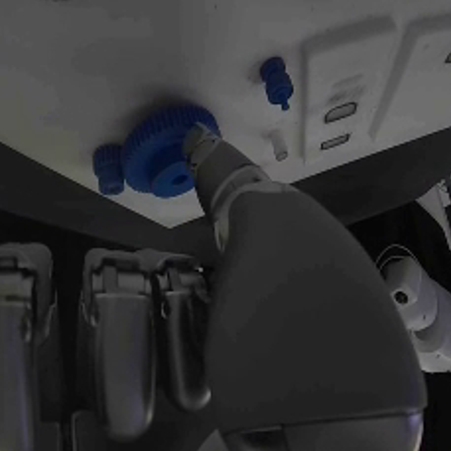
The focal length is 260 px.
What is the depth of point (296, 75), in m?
0.13
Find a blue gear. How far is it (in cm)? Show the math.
Position in the image: (152, 156)
Edge pixels: (145, 192), (186, 105)
Size in pixels = sqrt((186 - 145)**2 + (192 - 105)**2) = 96 px
True size ~ 5.3 cm
Depth = focal length * true size / size in pixels = 260 * 5.3 / 96 = 14.4 cm
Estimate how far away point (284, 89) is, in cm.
12.1
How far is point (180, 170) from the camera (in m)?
0.15
